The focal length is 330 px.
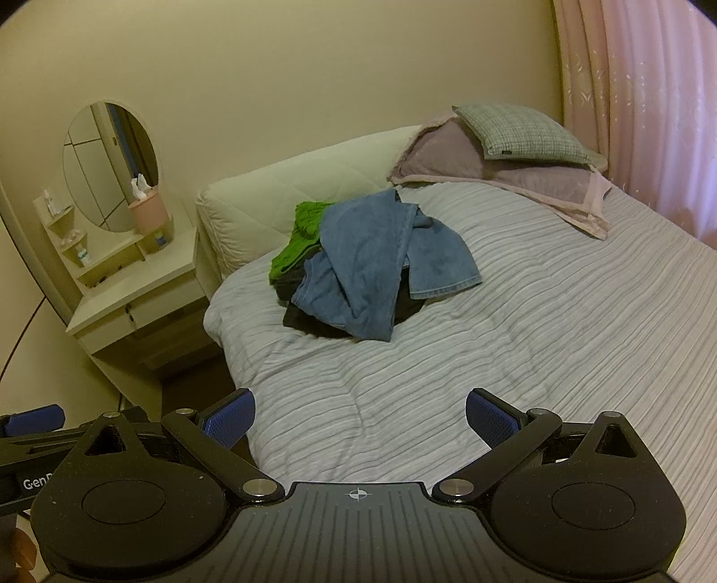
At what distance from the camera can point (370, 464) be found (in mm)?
462

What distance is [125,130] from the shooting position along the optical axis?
213.0 cm

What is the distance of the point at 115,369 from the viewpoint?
102.3cm

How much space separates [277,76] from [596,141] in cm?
157.2

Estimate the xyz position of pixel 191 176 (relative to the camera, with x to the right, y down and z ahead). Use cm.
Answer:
(-60.8, -49.9, 102.8)

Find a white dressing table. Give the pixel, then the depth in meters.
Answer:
(134, 287), 0.888 meters

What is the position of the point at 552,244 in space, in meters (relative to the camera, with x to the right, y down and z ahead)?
(0.470, -0.176, 0.727)

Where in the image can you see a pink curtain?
(649,112)

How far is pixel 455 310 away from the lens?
2.187 ft

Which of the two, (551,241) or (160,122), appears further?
(160,122)

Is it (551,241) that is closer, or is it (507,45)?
(551,241)

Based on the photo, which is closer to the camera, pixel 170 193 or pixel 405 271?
pixel 405 271

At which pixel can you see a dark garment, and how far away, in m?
[303,318], 0.722 m

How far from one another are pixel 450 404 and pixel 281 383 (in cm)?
30.0

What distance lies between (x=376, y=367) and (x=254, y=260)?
65.7 cm

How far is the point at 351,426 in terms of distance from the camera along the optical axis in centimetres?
53.0

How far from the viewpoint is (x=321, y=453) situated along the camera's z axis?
0.49 m

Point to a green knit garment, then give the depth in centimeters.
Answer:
(300, 237), 88.2 centimeters

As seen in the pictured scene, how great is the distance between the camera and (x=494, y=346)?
587 mm

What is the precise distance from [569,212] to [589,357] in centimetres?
49.5

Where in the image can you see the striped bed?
(537, 336)

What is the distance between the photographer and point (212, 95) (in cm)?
90.0
